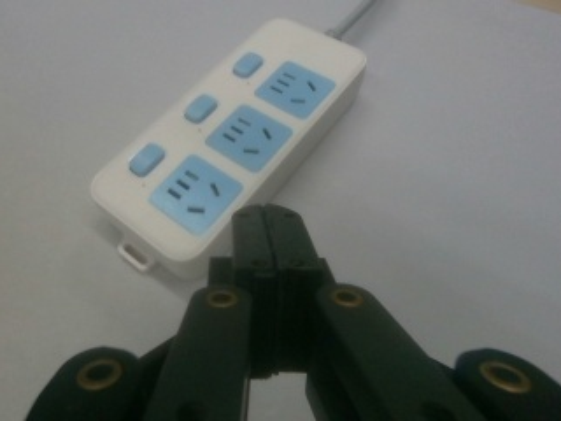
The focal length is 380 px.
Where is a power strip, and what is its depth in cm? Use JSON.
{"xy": [207, 164], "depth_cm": 19.0}
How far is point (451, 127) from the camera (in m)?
0.232
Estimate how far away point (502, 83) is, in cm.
24.6
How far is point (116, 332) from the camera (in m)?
0.184
